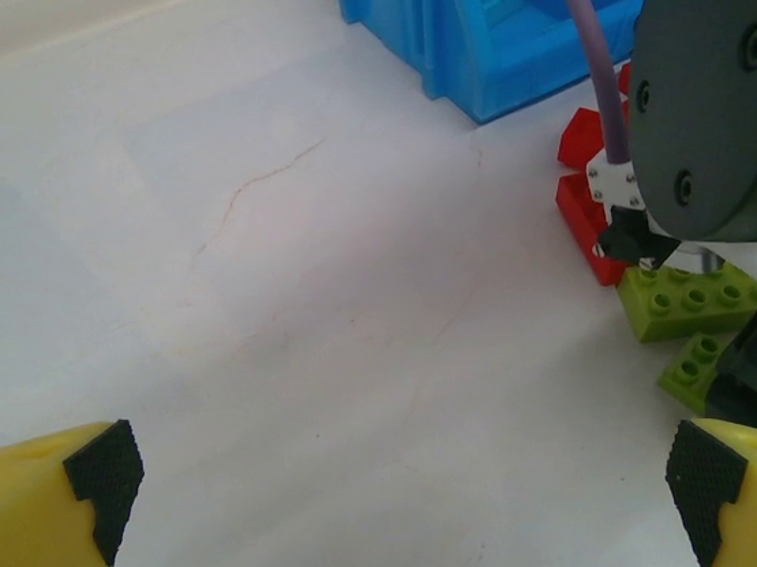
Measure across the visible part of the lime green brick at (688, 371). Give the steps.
Real size ≈ 3.2 cm
Edge pixels: (679, 401), (701, 334)
Size in the image = sqrt((701 - 679)^2 + (401 - 334)^2) = 71 px
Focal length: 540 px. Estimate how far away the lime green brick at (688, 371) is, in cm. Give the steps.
Distance from the camera = focal length * real size / size in the image = 540 * 3.2 / 71 = 24.3 cm
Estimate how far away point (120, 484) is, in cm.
9.0
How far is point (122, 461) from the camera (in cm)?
9.0
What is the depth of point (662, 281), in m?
0.253
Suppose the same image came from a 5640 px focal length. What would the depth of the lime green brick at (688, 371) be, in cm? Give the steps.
Distance from the camera = focal length * real size / size in the image = 5640 * 3.2 / 71 = 254.2 cm
